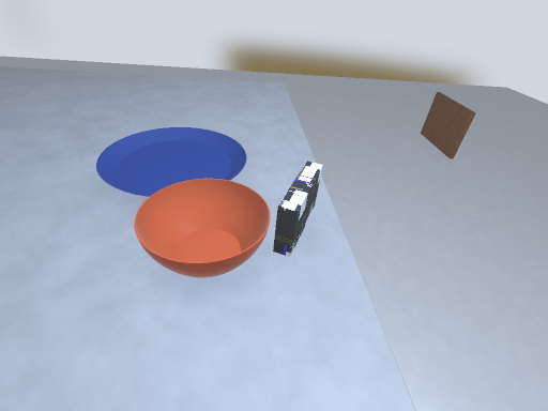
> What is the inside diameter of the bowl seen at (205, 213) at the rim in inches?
6.4
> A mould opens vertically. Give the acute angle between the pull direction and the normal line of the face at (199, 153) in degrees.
0
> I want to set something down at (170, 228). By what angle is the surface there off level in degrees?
53
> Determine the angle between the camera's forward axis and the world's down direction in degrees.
53
